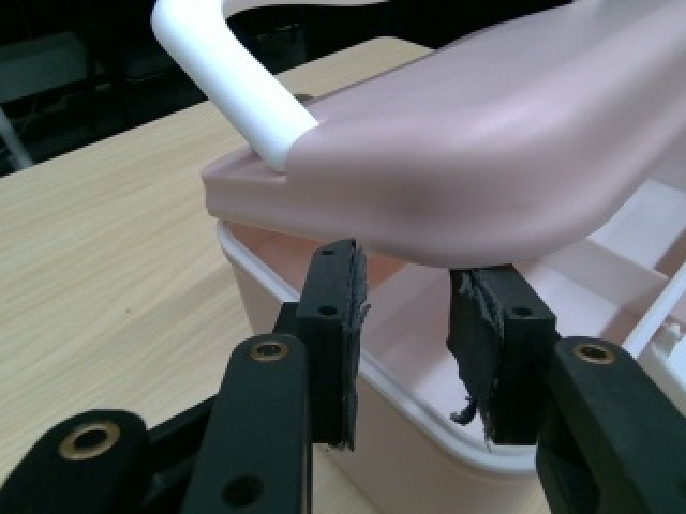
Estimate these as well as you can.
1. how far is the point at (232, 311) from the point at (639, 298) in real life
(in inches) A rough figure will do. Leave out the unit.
10
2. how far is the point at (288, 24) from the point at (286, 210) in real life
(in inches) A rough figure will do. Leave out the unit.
107
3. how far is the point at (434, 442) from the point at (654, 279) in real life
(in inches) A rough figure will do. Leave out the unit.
4
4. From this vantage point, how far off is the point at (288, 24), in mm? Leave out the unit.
2549
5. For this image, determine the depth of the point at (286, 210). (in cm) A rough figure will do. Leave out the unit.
14
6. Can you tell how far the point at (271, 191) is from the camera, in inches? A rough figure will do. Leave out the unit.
6
